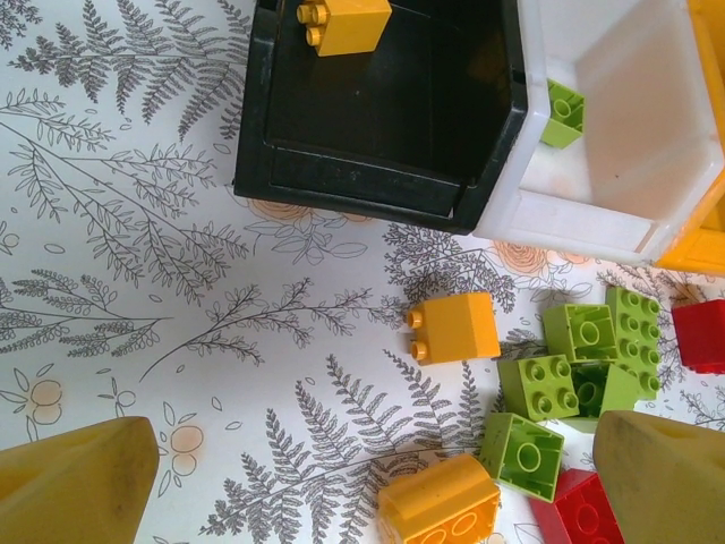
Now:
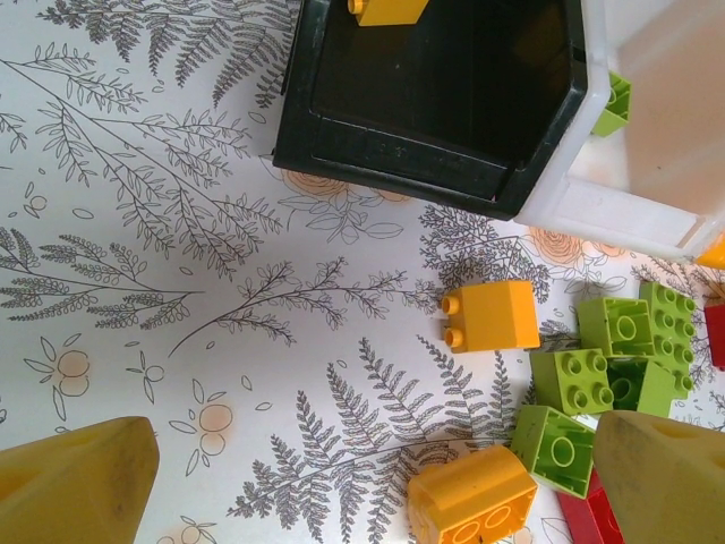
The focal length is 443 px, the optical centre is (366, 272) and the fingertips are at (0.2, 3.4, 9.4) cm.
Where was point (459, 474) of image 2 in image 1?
[424, 483]
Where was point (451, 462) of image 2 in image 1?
[420, 472]
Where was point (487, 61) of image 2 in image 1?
[444, 83]
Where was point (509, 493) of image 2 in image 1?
[472, 500]
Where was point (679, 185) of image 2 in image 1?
[634, 192]
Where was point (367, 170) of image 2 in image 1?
[325, 194]
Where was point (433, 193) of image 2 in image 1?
[391, 212]
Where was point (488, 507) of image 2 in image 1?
[452, 514]
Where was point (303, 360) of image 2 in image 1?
[271, 379]
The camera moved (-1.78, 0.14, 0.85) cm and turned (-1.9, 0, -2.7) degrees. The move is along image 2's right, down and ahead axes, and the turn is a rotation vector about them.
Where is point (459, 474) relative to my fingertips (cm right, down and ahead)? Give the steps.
Match in image 1: (424, 483)
Lens distortion: small
With the camera's turn undone = (424, 483) rotated by (1.9, 0, 2.7) degrees = (414, 468)
Shift in x = 414 − 459 = -45 px
Pixels from centre = 414 − 366 = 48 px
Depth = (focal length × move right − pixels from centre × move ahead) ÷ shift = (443 × (-1.78) − 48 × 0.85) ÷ (-45) = (-788.54 − 40.8) ÷ (-45) = -829.34 ÷ (-45) = 18.4 cm
Right of the camera = (x − centre x) × depth ÷ focal length = (459 − 366) × 18.4 ÷ 443 = 3.9 cm
Down from the camera = (y − centre y) × depth ÷ focal length = (474 − 272) × 18.4 ÷ 443 = 8.4 cm
Offset = (right, down, depth) − fingertips = (3.9, 8.4, 18.4) − (0.2, 3.4, 9.4) = (3.7, 5.0, 9.0) cm
If I closed now, would that point be between the fingertips? no
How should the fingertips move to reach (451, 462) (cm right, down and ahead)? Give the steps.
Match in image 1: (420, 472)
Lens distortion: small
With the camera's turn undone = (420, 472) rotated by (1.9, 0, 2.7) degrees = (410, 457)
Shift in x = 410 − 451 = -41 px
Pixels from centre = 410 − 366 = 44 px
Depth = (focal length × move right − pixels from centre × move ahead) ÷ shift = (443 × (-1.78) − 44 × 0.85) ÷ (-41) = (-788.54 − 37.4) ÷ (-41) = -825.94 ÷ (-41) = 20.1 cm
Right of the camera = (x − centre x) × depth ÷ focal length = (451 − 366) × 20.1 ÷ 443 = 3.9 cm
Down from the camera = (y − centre y) × depth ÷ focal length = (462 − 272) × 20.1 ÷ 443 = 8.6 cm
Offset = (right, down, depth) − fingertips = (3.9, 8.6, 20.1) − (0.2, 3.4, 9.4) = (3.7, 5.2, 10.7) cm
If I closed now, would that point be between the fingertips? no
